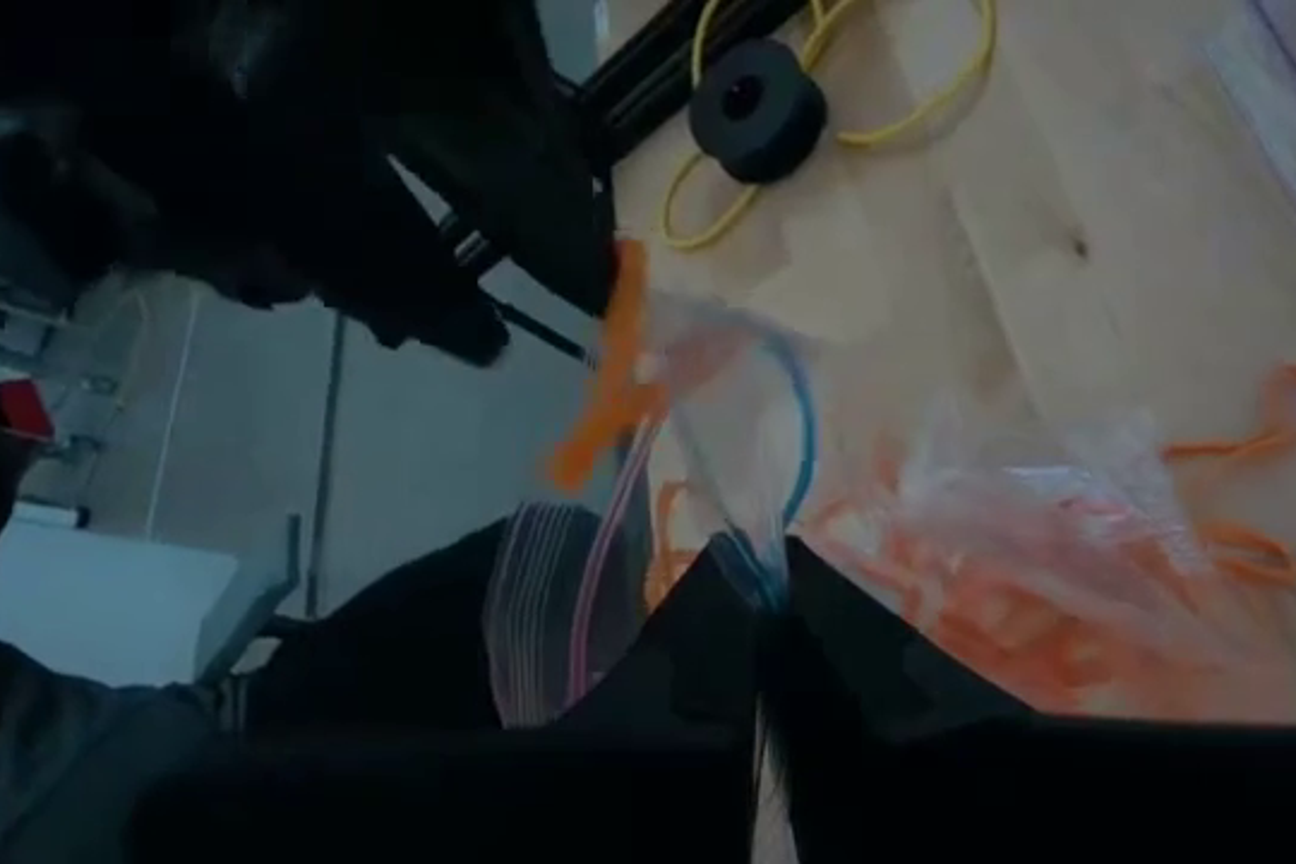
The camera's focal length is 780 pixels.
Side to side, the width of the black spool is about seven centimetres.
